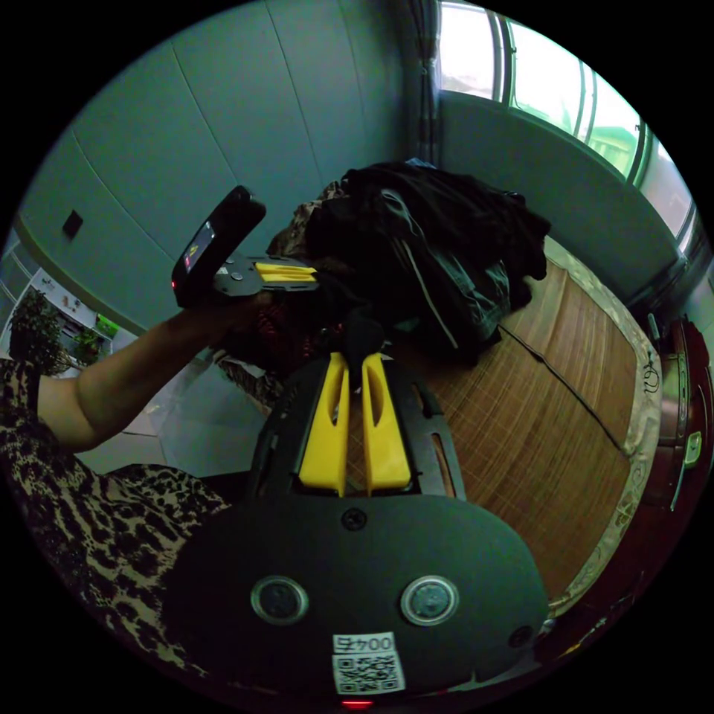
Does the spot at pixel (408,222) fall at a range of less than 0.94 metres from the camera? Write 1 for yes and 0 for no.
1
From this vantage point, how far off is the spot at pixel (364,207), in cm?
66.2
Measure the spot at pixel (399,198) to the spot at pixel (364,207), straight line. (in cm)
14.2
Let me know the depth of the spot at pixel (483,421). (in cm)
74.6
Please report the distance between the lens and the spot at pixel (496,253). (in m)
0.677
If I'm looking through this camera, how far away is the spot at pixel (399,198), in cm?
64.6
